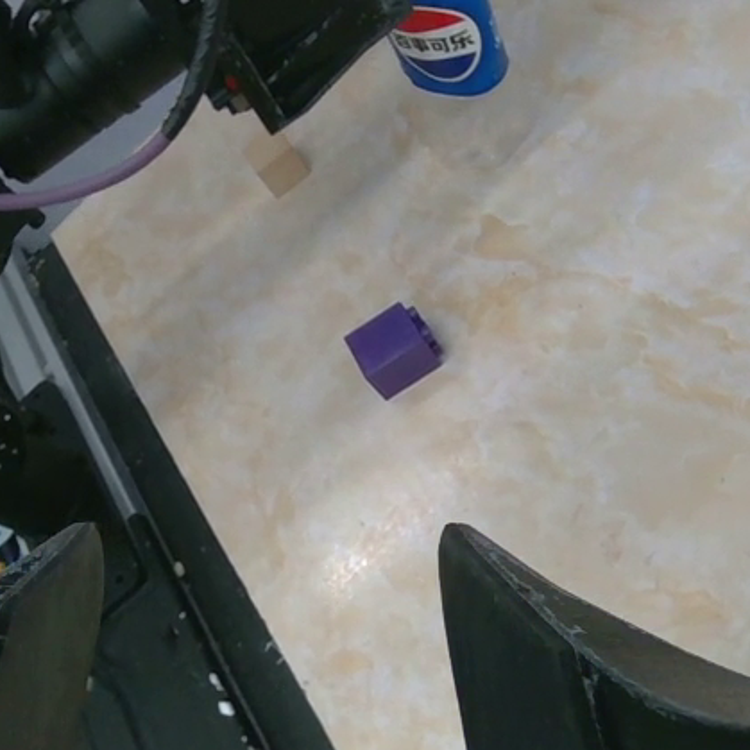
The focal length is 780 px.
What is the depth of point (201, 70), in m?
0.322
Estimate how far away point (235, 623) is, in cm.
45.3
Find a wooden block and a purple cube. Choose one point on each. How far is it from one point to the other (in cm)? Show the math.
Wooden block: pixel (278, 161), depth ≈ 53.4 cm
Purple cube: pixel (394, 348), depth ≈ 42.3 cm
Gap in the image plane ≈ 15.6 cm
Depth gap = 53.4 - 42.3 = 11.1 cm
Total distance = √(gap in the image plane² + depth gap²) = √(15.6² + 11.1²) = 19.1 cm
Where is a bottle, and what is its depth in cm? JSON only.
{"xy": [468, 115], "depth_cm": 49.8}
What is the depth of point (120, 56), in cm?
34.9
